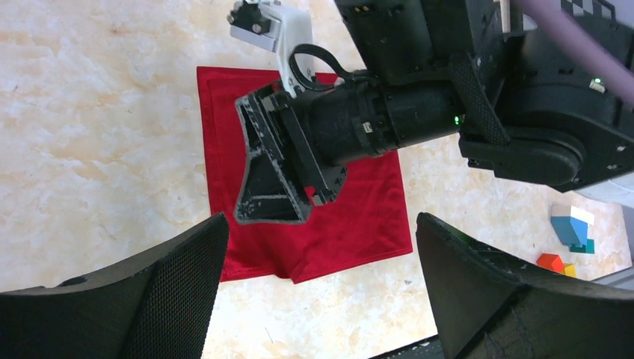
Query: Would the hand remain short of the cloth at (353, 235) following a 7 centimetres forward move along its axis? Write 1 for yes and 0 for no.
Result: 1
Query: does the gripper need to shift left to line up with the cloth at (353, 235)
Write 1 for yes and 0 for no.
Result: 0
